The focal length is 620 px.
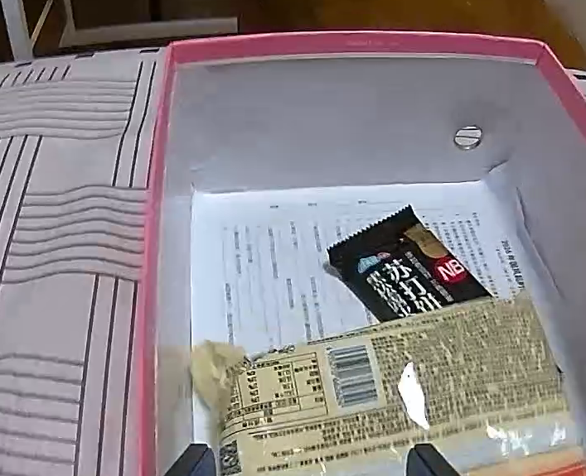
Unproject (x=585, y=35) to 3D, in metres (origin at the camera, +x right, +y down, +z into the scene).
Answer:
(0.747, -0.547, 1.426)

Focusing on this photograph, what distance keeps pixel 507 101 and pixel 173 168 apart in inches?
7.80

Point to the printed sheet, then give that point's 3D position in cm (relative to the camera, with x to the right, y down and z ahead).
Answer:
(263, 249), at (-1.6, 0.6, 35.0)

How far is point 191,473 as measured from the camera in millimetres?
118

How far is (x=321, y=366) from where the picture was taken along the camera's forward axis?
0.251m

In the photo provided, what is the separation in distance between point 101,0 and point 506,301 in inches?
51.36

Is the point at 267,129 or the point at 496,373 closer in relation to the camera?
the point at 496,373

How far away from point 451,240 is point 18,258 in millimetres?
254

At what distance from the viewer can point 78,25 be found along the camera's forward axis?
1.247 m

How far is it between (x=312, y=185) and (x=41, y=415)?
0.686ft

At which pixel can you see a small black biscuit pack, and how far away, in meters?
(409,274), 0.328 meters

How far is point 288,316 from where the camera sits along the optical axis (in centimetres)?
32.1

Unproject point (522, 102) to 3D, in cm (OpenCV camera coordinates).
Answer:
(13.3, -8.2, 34.2)

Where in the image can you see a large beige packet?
[380,398]

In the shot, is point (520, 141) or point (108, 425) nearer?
point (108, 425)

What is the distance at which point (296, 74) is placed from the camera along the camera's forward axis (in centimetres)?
32.4

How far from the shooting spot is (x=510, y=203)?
37.5 cm

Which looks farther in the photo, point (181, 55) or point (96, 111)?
point (96, 111)

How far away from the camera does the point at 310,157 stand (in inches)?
14.48

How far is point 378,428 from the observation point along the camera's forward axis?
9.08 inches
